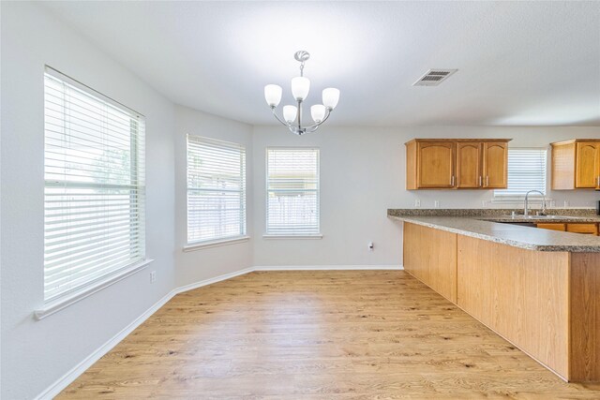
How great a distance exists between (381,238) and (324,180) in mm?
1393

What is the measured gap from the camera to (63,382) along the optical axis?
1.69 metres

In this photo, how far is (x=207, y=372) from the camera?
71.6 inches

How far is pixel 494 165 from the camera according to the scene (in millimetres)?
4008

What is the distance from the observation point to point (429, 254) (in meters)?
3.48

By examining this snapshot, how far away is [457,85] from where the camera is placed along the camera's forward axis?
8.73 feet

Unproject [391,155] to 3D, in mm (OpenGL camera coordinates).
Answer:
(1572, 774, -4332)

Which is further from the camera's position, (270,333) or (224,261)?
(224,261)

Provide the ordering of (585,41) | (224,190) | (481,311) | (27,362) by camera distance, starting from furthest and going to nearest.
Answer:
(224,190) → (481,311) → (585,41) → (27,362)

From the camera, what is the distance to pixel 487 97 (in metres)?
3.00

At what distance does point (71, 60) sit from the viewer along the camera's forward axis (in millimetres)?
1800

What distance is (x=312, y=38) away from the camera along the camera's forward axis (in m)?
1.86

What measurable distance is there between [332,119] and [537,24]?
7.99 feet

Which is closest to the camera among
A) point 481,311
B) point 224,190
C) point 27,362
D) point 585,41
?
point 27,362

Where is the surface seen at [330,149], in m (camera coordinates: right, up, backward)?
(0.52, 0.86, -4.30)

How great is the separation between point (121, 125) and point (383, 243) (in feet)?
13.0

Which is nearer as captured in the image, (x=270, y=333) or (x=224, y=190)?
(x=270, y=333)

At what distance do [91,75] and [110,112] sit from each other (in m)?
0.32

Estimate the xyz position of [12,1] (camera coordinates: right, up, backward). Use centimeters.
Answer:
(-161, 111, -141)

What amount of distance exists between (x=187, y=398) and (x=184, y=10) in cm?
245

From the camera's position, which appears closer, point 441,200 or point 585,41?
point 585,41

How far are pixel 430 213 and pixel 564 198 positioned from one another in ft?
7.56

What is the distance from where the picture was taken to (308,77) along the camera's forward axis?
244 centimetres
